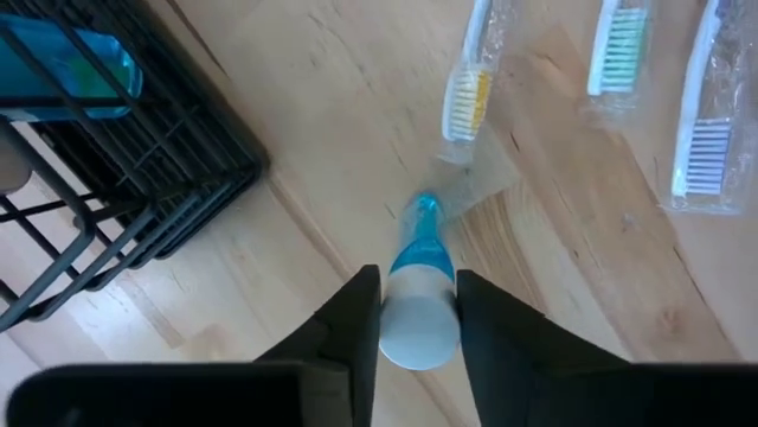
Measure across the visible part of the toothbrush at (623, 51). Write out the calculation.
Physical span ≈ 1.7 cm
Edge pixels: (593, 46), (641, 54)
Span in pixels = √((641 − 593)² + (54 − 46)²) = 49 px
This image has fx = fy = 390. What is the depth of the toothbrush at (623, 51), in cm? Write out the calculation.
Depth = focal length × physical span ÷ span in pixels = 390 × 1.7 ÷ 49 = 13.5 cm
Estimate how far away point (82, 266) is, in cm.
21.9
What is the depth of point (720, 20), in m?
0.141
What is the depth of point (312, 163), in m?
0.184
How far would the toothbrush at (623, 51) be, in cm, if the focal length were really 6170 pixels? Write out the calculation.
Depth = focal length × physical span ÷ span in pixels = 6170 × 1.7 ÷ 49 = 214.1 cm
